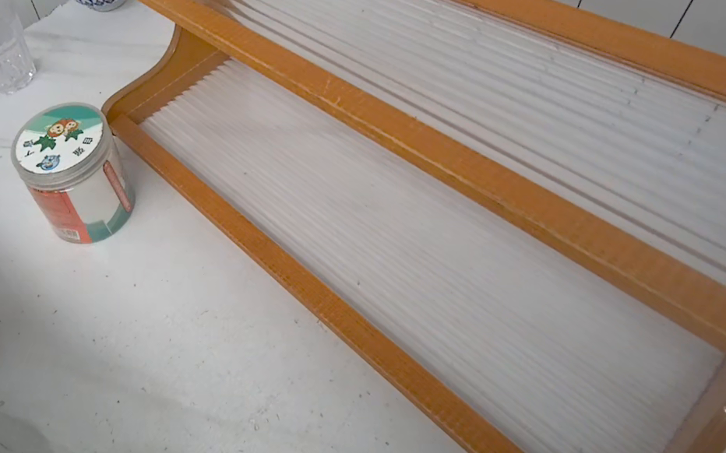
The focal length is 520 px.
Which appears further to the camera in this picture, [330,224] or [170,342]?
[330,224]

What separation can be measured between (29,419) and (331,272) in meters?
0.25

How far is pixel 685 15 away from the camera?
0.55 m

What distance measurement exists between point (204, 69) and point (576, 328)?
40.3cm

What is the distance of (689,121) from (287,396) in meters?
0.27

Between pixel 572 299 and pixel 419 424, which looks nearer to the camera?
pixel 419 424

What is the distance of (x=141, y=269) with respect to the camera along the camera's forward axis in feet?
1.35

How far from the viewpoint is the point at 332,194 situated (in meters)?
0.47

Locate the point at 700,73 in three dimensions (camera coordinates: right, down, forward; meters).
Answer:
(0.161, -0.074, 0.331)

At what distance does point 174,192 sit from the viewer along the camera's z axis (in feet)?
1.52

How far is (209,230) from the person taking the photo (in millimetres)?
441

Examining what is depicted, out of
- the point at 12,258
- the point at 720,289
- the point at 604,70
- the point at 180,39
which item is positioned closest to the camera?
the point at 720,289

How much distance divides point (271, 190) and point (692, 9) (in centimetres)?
38.2

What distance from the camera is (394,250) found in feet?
1.46

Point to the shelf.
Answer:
(362, 85)

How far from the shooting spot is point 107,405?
1.133 feet

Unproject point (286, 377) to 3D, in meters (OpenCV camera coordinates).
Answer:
(-0.057, 0.100, 0.375)

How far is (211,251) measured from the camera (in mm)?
428
